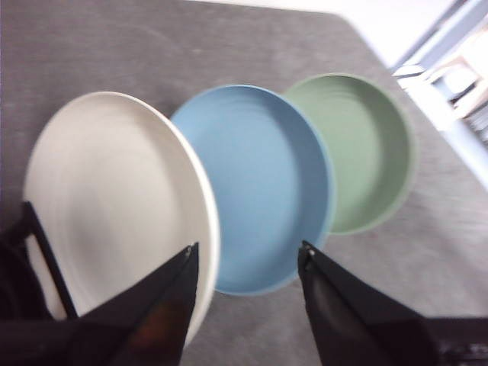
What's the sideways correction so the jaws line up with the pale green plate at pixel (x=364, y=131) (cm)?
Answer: 14.0 centimeters right.
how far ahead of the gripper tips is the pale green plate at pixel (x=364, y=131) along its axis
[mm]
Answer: About 304 millimeters.
